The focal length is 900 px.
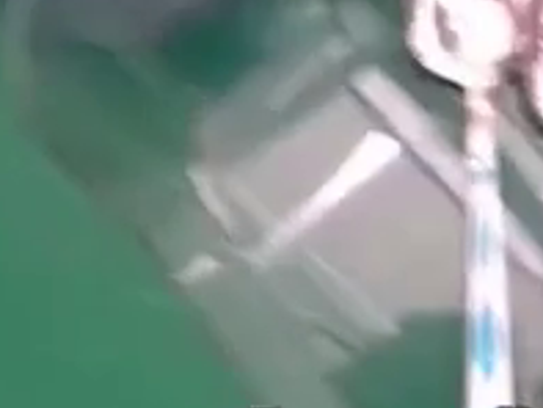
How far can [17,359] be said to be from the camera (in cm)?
29.5

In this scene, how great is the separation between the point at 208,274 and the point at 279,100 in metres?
0.060

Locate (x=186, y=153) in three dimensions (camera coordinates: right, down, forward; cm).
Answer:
(-2.8, -1.6, 29.5)

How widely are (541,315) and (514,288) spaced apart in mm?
12

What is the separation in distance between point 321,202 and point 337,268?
0.022 meters

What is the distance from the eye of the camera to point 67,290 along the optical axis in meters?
0.296

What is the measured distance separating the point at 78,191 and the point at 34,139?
0.024m

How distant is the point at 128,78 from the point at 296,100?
0.189ft

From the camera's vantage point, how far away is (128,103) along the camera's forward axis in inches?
11.90

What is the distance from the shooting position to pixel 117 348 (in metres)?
0.290

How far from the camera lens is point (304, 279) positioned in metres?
0.282

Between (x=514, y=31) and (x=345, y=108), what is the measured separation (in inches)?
2.21

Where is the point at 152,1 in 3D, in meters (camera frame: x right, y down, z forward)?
(-0.030, -0.051, 0.233)

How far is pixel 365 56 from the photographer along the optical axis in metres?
0.288

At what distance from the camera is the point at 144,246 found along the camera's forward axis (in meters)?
0.293

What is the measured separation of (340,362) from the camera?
27.6cm

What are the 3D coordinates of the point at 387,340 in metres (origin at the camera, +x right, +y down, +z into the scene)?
(0.036, 0.042, 0.274)

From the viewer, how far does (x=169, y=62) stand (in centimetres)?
30.2
